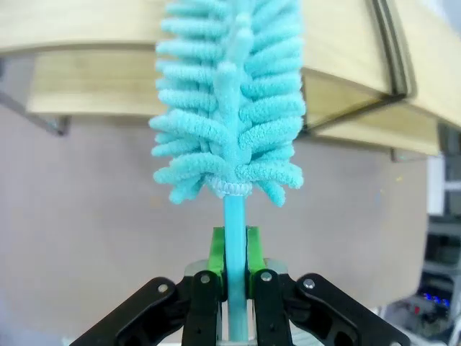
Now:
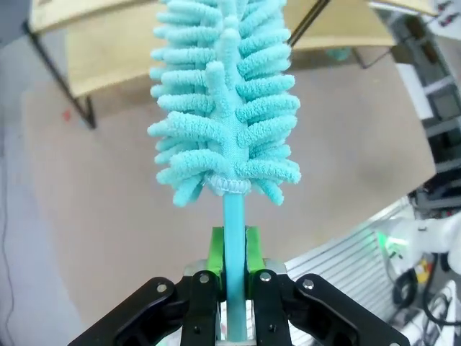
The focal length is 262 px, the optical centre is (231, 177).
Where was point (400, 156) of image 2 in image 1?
[388, 269]
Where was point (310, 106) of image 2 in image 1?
[314, 191]
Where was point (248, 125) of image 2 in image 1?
moved
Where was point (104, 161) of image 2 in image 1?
[62, 175]
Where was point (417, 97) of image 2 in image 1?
[434, 191]
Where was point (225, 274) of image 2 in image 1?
moved
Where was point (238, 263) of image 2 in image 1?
moved
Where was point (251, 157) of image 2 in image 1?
moved
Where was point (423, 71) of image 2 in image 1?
[451, 160]
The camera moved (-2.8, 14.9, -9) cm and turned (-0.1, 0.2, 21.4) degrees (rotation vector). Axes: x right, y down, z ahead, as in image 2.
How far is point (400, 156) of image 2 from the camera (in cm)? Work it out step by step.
In image 1: (388, 269)
Lens distortion: too large to triangulate
Depth by eye: about 72.1 cm
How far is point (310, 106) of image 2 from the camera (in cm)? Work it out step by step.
In image 1: (314, 191)
Lens distortion: too large to triangulate
Depth by eye: about 65.5 cm
